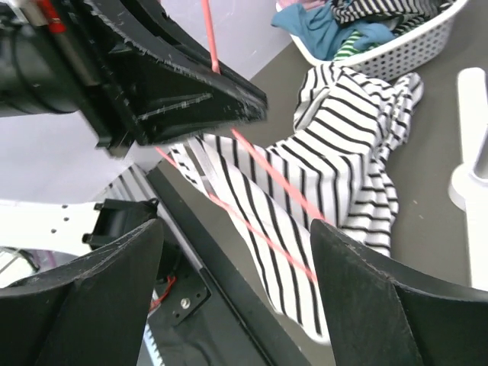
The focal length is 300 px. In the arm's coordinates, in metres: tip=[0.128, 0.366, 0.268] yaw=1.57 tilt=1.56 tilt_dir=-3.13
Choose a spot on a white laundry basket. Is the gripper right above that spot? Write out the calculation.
White laundry basket: at (389, 61)
Where the gripper would land: (338, 336)
Gap right in the image ≈ 0.158 m
Gap up in the image ≈ 0.344 m
Image right, in the arm's axes = (cos(yaw), sin(yaw)) = (cos(1.57), sin(1.57)) = (0.001, 1.000)
Image up, in the arm's axes = (-sin(yaw), cos(yaw)) = (-1.000, 0.001)
Move = gap right × image right + gap up × image up = 0.158 × (0.001, 1.000) + 0.344 × (-1.000, 0.001) = (-0.344, 0.158) m
Goal = tip + move = (0.128, 0.366) + (-0.344, 0.158) = (-0.216, 0.524) m
Distance to move = √((-0.344)² + 0.158²) = 0.379 m
Lined up (within 0.02 m)? 0.379 ≥ 0.02, so no
